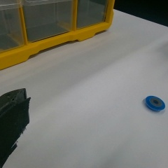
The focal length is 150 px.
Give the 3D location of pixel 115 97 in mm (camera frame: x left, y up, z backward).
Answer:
(-49, -20, -238)

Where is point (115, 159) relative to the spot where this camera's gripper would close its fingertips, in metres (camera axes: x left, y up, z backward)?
(-0.022, -0.075, -0.052)

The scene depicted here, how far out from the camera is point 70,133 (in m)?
0.183

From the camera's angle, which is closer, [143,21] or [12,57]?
[12,57]

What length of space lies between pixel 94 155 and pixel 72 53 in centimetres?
21.6

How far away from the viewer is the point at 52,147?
0.554 feet

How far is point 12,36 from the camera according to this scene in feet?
0.836

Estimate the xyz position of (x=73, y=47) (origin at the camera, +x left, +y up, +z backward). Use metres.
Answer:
(0.023, 0.083, -0.345)

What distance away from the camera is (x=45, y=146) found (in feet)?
0.553

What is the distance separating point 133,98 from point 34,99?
0.150m

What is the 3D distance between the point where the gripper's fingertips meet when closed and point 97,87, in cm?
13.8

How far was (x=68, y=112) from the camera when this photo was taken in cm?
20.7

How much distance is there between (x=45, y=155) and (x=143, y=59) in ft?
0.918

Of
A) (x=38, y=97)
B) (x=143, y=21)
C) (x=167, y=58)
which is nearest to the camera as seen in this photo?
(x=38, y=97)

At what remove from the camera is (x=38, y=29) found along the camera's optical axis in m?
0.286

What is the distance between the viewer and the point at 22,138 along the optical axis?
0.566 ft

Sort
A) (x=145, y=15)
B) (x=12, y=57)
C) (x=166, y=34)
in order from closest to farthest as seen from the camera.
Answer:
(x=12, y=57)
(x=166, y=34)
(x=145, y=15)

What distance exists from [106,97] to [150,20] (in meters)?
0.505

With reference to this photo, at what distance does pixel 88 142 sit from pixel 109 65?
0.170 m

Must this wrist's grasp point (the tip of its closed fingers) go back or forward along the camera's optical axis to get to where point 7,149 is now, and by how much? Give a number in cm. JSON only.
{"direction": "back", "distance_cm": 4.2}

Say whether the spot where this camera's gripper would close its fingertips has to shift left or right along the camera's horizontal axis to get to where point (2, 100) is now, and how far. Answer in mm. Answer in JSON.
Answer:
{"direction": "left", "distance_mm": 53}

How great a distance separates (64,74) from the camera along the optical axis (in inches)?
10.51

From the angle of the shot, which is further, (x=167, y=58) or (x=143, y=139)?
(x=167, y=58)

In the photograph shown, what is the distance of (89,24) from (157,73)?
20.4 cm

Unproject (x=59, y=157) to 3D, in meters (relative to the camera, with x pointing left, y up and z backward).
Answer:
(0.026, -0.078, -0.162)

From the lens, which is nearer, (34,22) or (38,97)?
(38,97)

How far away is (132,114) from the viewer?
0.704 ft
